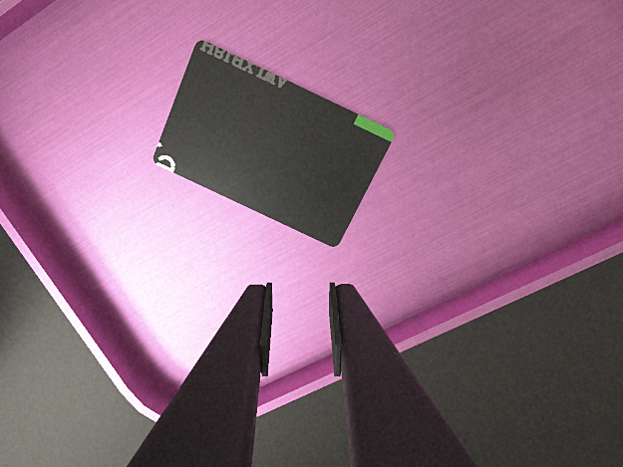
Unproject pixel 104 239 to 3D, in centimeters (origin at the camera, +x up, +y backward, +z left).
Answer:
(-0.3, -22.7, 9.2)

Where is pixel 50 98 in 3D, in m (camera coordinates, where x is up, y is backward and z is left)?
(0.056, -0.211, 0.108)

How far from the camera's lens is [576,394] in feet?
0.777

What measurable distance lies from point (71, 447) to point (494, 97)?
0.260 m

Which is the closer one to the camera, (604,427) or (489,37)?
(489,37)

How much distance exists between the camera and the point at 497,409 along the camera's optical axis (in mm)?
242

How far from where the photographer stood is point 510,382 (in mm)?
237

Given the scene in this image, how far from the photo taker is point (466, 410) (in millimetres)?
243

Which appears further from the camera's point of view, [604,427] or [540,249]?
[604,427]

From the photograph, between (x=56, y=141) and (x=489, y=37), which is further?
(x=56, y=141)

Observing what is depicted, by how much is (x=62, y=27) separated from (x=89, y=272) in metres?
0.104

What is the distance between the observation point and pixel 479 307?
207mm

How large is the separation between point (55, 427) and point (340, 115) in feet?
0.689

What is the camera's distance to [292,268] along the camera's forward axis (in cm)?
22.5

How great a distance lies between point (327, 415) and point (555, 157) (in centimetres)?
15.2

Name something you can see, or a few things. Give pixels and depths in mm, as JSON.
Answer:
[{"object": "card", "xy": [270, 144], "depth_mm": 210}, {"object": "tray", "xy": [387, 42], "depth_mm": 198}]

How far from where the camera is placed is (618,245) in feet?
0.647

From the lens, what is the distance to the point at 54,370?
0.825 feet
